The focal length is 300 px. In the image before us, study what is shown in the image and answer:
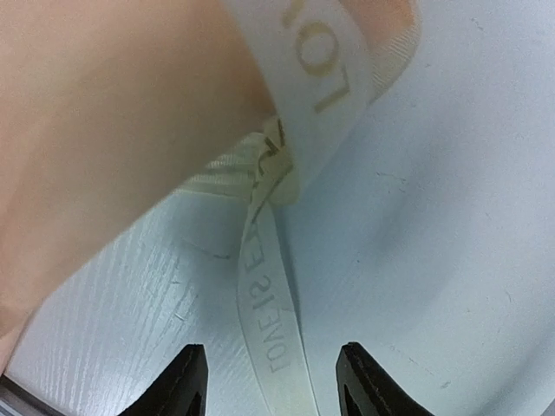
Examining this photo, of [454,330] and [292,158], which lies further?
[454,330]

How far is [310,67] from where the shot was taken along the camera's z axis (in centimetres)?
9.6

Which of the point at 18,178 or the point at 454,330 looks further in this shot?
the point at 454,330

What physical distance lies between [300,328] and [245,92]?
0.094m

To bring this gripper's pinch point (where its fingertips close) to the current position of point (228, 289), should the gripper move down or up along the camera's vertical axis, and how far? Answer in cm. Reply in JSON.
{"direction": "up", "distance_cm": 2.0}

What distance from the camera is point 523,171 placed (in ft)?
0.364

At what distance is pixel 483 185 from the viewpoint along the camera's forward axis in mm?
110

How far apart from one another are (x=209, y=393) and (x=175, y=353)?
1.10 inches

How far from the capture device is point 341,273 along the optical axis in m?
0.112

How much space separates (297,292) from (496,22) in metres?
0.157

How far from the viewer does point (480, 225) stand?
0.375 ft

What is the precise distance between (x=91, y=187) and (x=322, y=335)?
0.110 meters

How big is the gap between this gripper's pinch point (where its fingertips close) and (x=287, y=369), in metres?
0.034

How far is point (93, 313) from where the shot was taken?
10.8 centimetres

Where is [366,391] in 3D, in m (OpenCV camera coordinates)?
(0.026, 0.050, 0.068)

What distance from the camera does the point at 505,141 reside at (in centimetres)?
10.7

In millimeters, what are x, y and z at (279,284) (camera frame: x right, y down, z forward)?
(3, 29, 111)

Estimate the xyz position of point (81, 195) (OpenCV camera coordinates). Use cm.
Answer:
(-7.2, -0.5, 9.8)

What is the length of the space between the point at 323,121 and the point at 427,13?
0.225 feet

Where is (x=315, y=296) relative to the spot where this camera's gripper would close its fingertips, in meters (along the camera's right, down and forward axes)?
(0.015, -0.016, 0.020)

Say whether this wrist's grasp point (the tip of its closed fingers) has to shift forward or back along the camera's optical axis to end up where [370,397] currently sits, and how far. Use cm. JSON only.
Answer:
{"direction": "back", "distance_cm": 2.8}

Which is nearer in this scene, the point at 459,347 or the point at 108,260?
the point at 108,260

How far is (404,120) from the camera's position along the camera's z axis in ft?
0.335

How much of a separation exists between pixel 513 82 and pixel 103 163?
0.183m

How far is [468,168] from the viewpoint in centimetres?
10.8
